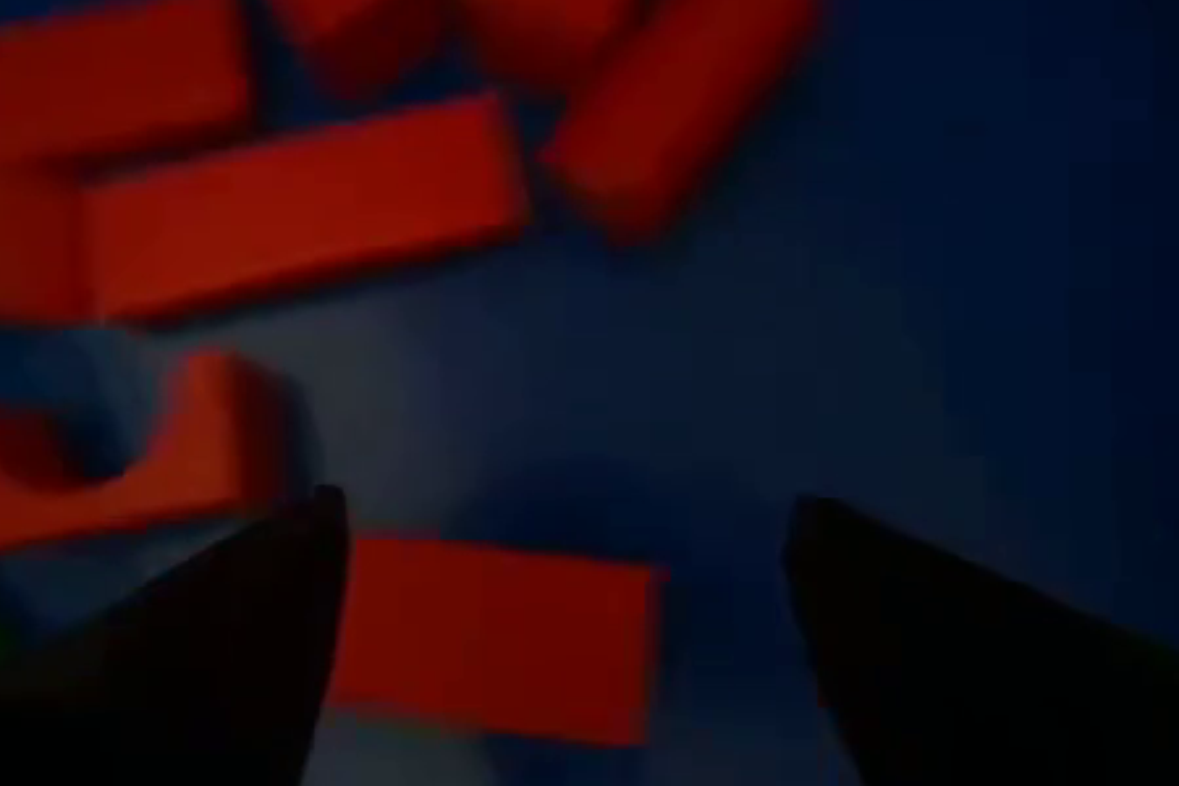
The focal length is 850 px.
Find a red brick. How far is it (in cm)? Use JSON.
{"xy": [488, 637], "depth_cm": 14.6}
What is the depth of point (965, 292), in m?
0.179
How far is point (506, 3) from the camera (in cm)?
17.0
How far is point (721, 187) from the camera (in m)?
0.189
